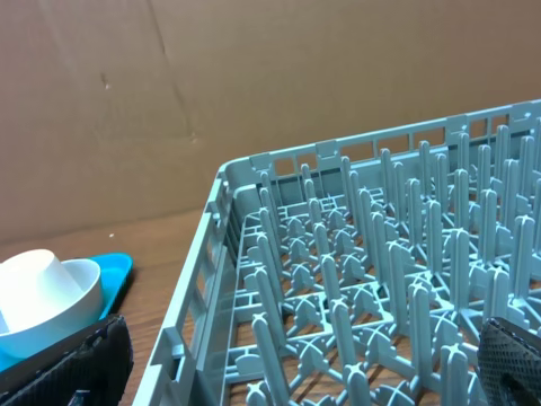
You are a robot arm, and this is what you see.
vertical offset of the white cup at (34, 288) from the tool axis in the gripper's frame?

0.154 m down.

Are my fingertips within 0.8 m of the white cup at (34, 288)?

Yes.

